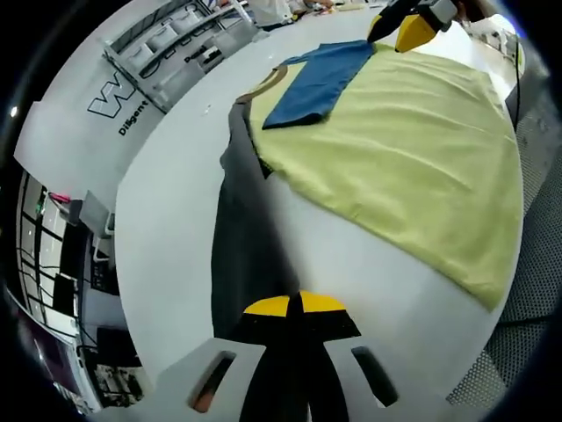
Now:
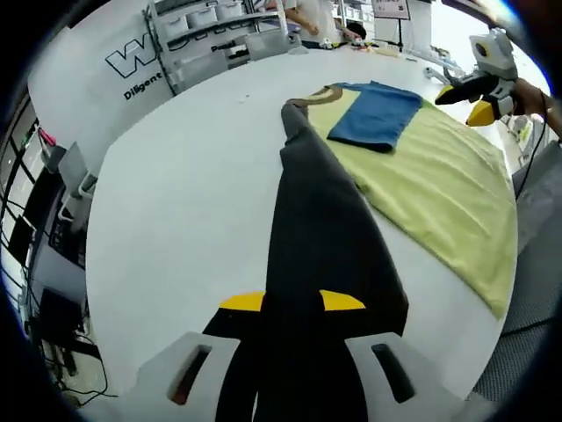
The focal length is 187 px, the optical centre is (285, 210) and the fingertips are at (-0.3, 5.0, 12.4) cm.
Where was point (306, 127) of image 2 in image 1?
[234, 128]
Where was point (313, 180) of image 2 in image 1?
[231, 181]
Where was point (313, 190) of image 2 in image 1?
[232, 191]
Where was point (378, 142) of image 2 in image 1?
[307, 114]
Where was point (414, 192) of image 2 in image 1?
[350, 159]
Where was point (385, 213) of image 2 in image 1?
[305, 194]
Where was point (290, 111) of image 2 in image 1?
[231, 112]
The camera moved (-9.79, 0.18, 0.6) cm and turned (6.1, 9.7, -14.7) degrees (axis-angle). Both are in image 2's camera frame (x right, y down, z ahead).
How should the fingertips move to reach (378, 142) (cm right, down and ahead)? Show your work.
In image 1: (307, 114)
Lens distortion: too large to triangulate
Estimated depth ≈ 19.4 cm
Right of the camera ≈ 11.1 cm
Down from the camera ≈ -8.1 cm
From the fingertips = (right, down, depth) − fingertips = (11.1, -8.1, 19.4) − (-0.3, 5.0, 12.4) = (11.4, -13.1, 7.0) cm
Is that point where the fingertips would close? no
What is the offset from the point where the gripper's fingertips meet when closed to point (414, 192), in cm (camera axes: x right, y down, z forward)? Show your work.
In image 1: (350, 159)
Lens distortion: too large to triangulate
Estimated depth ≈ 15.8 cm
Right of the camera ≈ 13.3 cm
Down from the camera ≈ -1.8 cm
From the fingertips = (right, down, depth) − fingertips = (13.3, -1.8, 15.8) − (-0.3, 5.0, 12.4) = (13.6, -6.8, 3.4) cm
Is that point where the fingertips would close? no
